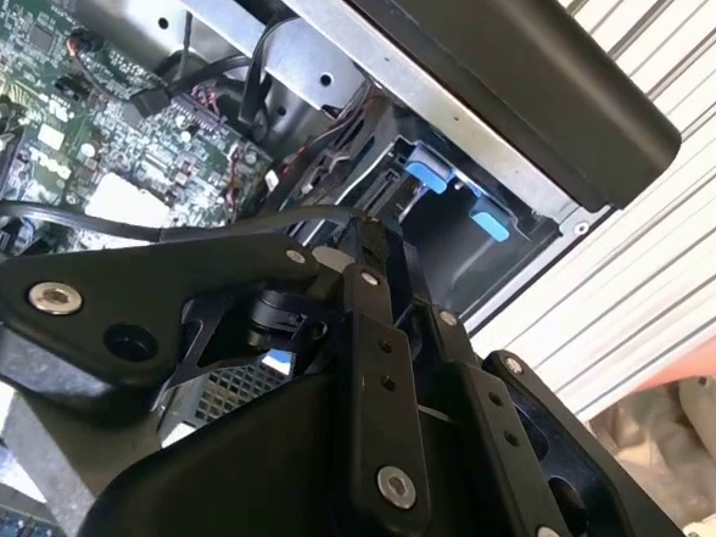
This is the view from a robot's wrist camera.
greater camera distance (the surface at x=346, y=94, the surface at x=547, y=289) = The surface at x=547, y=289.
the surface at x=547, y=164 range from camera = 158 millimeters.
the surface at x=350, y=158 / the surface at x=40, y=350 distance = 156 millimeters.
